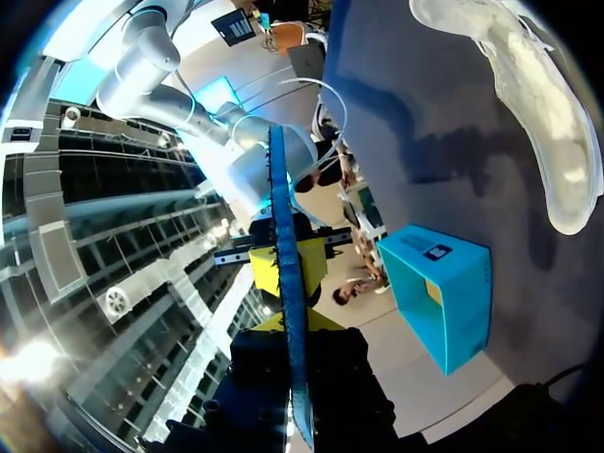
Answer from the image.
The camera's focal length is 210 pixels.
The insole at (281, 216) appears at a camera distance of 3.1 inches.
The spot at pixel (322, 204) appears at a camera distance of 91.6 inches.
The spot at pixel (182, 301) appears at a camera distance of 144.4 inches.
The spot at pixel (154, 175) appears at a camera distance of 171.2 inches.
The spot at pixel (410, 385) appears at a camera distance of 44.5 inches.
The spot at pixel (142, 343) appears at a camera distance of 98.2 inches.
